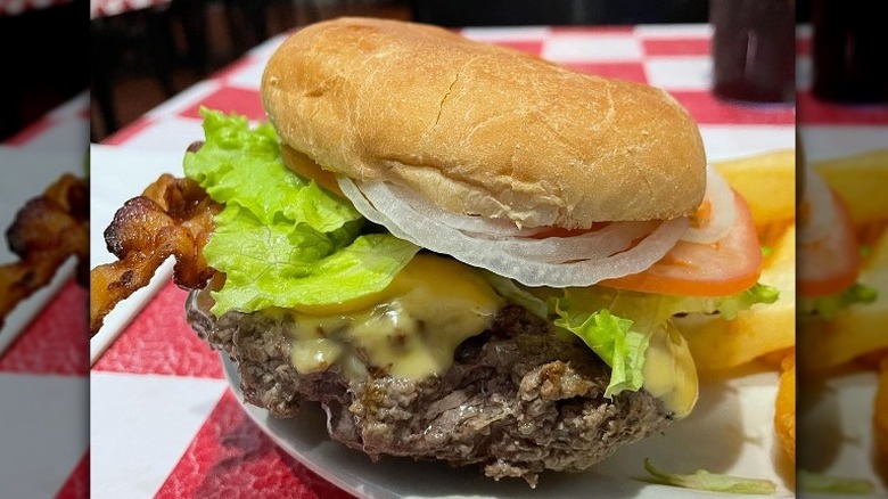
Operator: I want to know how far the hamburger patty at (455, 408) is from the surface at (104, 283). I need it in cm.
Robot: Somewhere around 9 cm.
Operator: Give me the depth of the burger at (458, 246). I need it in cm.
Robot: Close to 30 cm.
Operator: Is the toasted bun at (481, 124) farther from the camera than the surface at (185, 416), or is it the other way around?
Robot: The surface at (185, 416) is further away.
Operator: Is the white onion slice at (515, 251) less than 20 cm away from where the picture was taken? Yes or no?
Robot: no
